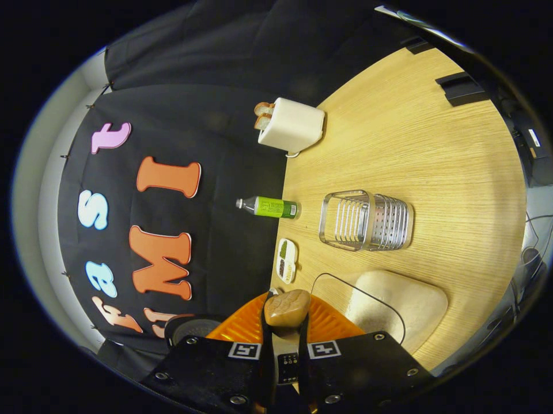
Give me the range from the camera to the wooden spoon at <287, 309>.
9.4 cm
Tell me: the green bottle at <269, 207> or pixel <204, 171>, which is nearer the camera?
the green bottle at <269, 207>
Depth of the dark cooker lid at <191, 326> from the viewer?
35.4 cm
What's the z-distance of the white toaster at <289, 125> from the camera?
43.1 cm
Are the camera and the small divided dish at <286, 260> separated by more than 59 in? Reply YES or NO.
NO
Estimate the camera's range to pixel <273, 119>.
41.6 cm
